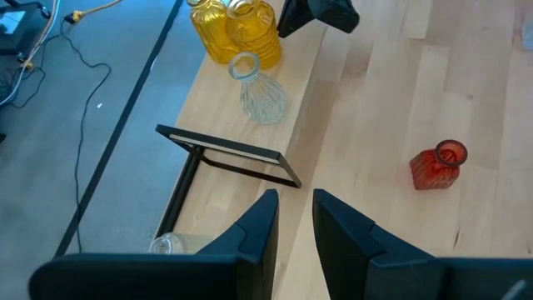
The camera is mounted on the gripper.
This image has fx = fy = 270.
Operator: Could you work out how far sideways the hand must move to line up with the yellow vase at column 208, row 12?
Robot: Estimate: 0.096 meters left.
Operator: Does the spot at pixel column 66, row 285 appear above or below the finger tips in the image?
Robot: In the image, the spot at pixel column 66, row 285 is below the finger tips.
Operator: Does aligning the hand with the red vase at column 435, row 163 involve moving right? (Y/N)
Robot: Y.
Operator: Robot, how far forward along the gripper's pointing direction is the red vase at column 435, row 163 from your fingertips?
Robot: Around 0.256 meters to go.
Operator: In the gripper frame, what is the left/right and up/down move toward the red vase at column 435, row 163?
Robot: It's 0.226 meters right and 0.089 meters down in the gripper's frame.
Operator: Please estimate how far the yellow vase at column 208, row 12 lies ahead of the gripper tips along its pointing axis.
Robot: Estimated 0.324 meters.
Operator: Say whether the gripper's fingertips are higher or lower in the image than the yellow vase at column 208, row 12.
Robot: In the image, the gripper's fingertips appear lower than the yellow vase at column 208, row 12.
